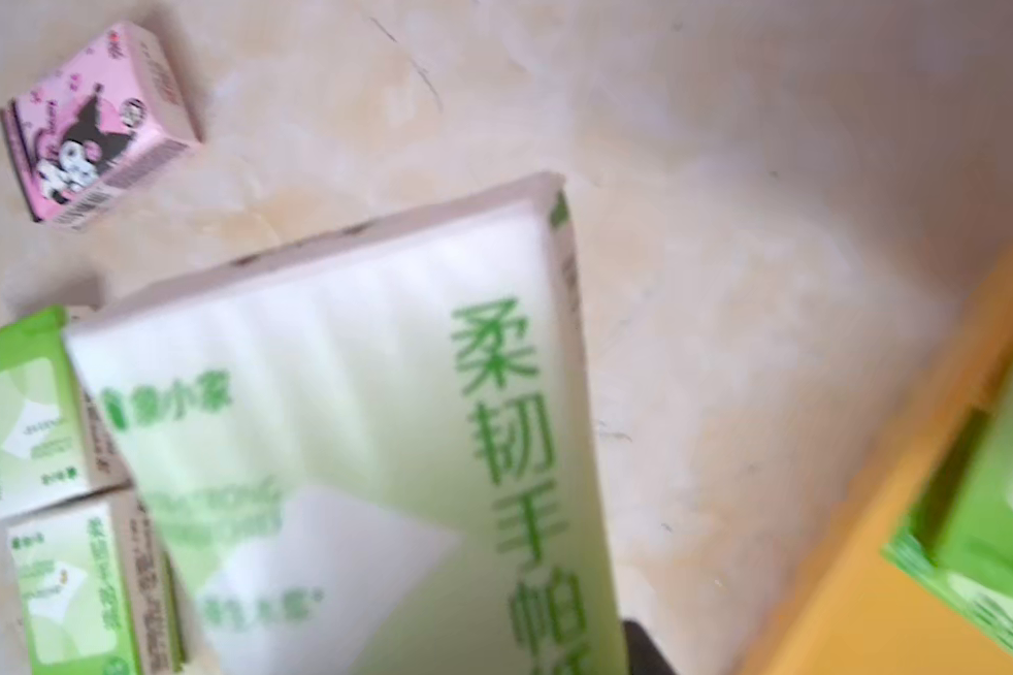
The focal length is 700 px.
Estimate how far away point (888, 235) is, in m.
0.225
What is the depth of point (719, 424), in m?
0.237
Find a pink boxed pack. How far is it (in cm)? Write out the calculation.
Location: (100, 125)
Edge pixels: (18, 179), (173, 74)
Apparent span = sqrt((173 - 18)**2 + (179 - 74)**2) = 187 px
Physical span ~ 7.9 cm
Distance from the camera = focal length * physical span / apparent span = 700 * 7.9 / 187 = 29.6 cm
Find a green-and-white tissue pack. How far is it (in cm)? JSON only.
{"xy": [341, 391], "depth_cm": 6.1}
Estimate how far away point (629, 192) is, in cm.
25.0
